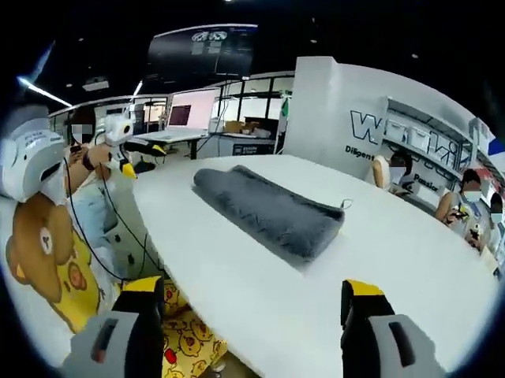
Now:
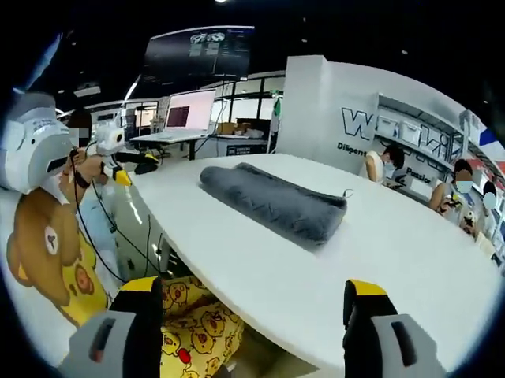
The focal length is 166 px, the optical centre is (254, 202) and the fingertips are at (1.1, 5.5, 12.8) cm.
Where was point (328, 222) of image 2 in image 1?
[319, 237]
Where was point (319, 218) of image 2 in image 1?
[306, 232]
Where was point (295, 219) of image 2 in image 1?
[281, 232]
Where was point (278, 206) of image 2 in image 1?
[266, 217]
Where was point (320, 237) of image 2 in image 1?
[308, 254]
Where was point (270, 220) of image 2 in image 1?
[257, 230]
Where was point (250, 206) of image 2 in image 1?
[237, 214]
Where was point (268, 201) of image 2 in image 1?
[256, 211]
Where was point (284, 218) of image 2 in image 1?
[270, 230]
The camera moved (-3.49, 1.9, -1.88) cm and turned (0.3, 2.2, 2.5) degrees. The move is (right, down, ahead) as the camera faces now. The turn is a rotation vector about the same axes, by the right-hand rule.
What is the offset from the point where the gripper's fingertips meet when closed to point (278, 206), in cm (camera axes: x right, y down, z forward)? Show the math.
In image 1: (266, 217)
Lens distortion: small
Without the rotation = (266, 217) rotated by (-0.3, -2.2, -2.5) degrees = (260, 217)
Shift in x = 260 − 278 = -18 px
Pixels from centre = 260 − 254 = 6 px
Depth = (focal length × move right − pixels from centre × move ahead) / shift = (166 × (-3.49) − 6 × (-1.88)) / (-18) = (-579.34 − (-11.28)) / (-18) = -568.06 / (-18) = 31.6 cm
Right of the camera = (x − centre x) × depth / focal length = (278 − 254) × 31.6 / 166 = 4.6 cm
Down from the camera = (y − centre y) × depth / focal length = (206 − 202) × 31.6 / 166 = 0.8 cm
Offset = (right, down, depth) − fingertips = (4.6, 0.8, 31.6) − (1.1, 5.5, 12.8) = (3.5, -4.7, 18.8) cm
Between the fingers? no
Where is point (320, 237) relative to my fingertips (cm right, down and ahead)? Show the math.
In image 1: (308, 254)
Lens distortion: too large to triangulate
Depth ≈ 26.3 cm
Right of the camera ≈ 11.3 cm
Down from the camera ≈ 6.0 cm
Offset = (right, down, depth) − fingertips = (11.3, 6.0, 26.3) − (1.1, 5.5, 12.8) = (10.2, 0.5, 13.5) cm
Between the fingers? no
